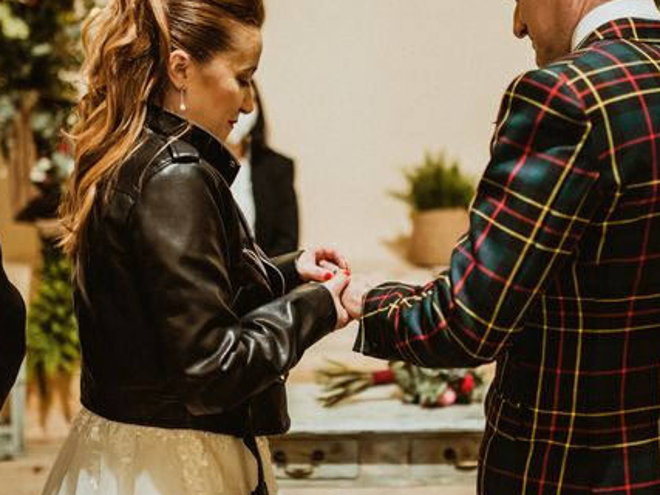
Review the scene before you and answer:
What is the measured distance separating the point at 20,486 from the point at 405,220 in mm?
2200

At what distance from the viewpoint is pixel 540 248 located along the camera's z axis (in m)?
1.33

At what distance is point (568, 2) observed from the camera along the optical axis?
1494 mm

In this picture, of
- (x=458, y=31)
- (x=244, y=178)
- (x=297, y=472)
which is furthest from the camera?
(x=458, y=31)

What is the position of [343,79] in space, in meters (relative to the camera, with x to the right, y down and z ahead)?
(0.07, -0.82, 5.06)

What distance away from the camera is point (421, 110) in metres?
5.07

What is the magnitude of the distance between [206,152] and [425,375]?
6.51ft

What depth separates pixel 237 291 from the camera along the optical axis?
5.48ft

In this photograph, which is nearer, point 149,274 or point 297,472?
point 149,274

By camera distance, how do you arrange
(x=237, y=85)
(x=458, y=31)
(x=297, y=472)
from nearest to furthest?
1. (x=237, y=85)
2. (x=297, y=472)
3. (x=458, y=31)

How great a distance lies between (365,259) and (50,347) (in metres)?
1.64

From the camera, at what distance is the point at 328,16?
198 inches

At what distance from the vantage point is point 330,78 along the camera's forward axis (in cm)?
506

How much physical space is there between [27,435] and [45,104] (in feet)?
4.50

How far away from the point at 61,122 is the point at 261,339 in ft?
8.72

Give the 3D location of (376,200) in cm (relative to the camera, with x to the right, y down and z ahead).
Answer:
(23, -23, 510)

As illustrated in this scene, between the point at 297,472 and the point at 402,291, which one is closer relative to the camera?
the point at 402,291

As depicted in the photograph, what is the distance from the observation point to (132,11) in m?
1.65

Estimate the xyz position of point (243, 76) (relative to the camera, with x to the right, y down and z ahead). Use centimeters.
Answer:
(-14, -28, 170)

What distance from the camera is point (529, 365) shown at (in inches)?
56.8

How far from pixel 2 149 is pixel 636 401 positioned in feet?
10.5

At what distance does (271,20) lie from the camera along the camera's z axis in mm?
5026

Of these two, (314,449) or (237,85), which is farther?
(314,449)
